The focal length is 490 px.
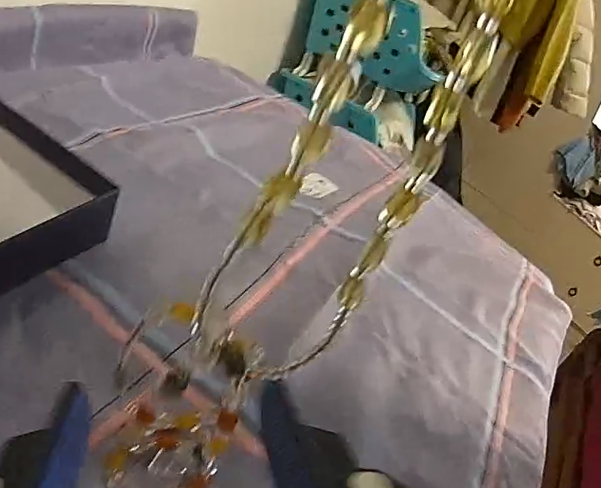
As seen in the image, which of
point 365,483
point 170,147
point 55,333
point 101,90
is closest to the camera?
point 365,483

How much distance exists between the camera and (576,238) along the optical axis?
6.544 ft

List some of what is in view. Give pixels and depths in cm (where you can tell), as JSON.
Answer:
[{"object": "necklace", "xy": [360, 28]}, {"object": "bedsheet", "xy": [447, 265], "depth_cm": 36.1}]

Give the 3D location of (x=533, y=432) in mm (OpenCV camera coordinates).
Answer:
(149, 108, 258)

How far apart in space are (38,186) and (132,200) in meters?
0.053

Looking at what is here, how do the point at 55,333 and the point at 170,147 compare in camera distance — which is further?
the point at 170,147

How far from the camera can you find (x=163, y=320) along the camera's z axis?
204 mm

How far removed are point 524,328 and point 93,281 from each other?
30.6 cm

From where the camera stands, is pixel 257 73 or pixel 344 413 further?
pixel 257 73

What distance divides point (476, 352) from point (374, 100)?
66.8 cm

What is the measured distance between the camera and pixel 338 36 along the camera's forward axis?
2.769 feet

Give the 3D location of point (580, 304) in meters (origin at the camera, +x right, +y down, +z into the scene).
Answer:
(1.393, 0.261, 2.083)

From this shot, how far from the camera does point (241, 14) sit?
700 millimetres

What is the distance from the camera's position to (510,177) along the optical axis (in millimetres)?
2037

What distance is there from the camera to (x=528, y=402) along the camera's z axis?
0.911ft

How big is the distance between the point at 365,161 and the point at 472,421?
271 mm

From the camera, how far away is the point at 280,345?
0.223 metres

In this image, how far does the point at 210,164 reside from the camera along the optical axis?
32.7cm
